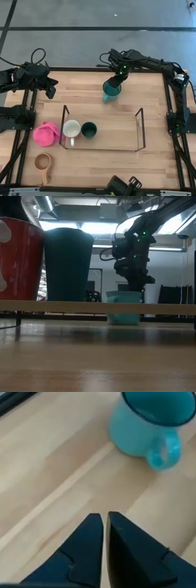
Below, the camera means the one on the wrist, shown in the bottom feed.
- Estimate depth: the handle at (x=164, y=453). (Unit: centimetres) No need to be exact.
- 40 cm
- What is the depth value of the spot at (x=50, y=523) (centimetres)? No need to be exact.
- 40 cm
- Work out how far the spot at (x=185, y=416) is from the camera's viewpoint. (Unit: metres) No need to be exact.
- 0.40 m
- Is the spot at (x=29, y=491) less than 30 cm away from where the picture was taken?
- nope
